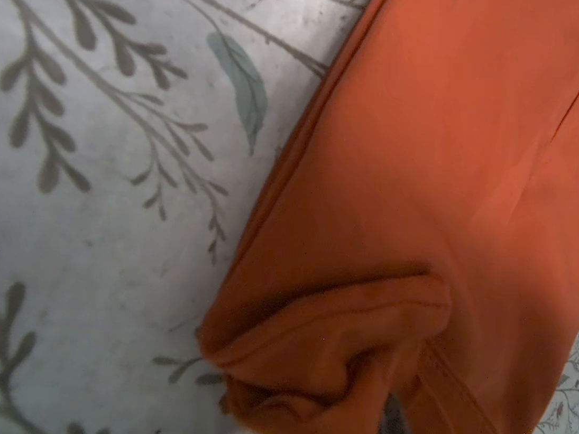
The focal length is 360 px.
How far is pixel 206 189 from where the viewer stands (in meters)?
0.09

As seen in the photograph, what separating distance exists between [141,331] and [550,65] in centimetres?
18.7

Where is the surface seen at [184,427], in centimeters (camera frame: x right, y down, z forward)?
(-2.5, 4.9, 9.5)

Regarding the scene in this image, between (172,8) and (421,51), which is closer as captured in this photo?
(172,8)

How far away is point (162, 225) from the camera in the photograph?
0.09 metres

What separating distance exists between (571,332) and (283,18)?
0.23 m

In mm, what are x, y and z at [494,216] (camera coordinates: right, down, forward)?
(85, 0, 136)

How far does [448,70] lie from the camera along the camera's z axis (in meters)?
0.12

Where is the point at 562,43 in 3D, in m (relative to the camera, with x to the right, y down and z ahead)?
(0.129, -0.077, 0.148)

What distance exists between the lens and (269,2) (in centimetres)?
9.2

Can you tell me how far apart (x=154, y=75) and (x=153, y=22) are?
0.01 meters

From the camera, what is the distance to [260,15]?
91mm

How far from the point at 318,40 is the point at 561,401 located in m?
0.29

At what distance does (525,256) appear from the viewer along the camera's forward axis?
6.02 inches

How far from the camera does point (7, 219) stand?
0.07 metres

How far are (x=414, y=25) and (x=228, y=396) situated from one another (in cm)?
11.5

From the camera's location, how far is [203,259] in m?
0.09

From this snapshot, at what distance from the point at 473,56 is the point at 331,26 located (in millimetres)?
57

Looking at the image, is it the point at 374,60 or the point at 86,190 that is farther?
the point at 374,60

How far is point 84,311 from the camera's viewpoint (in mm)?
82
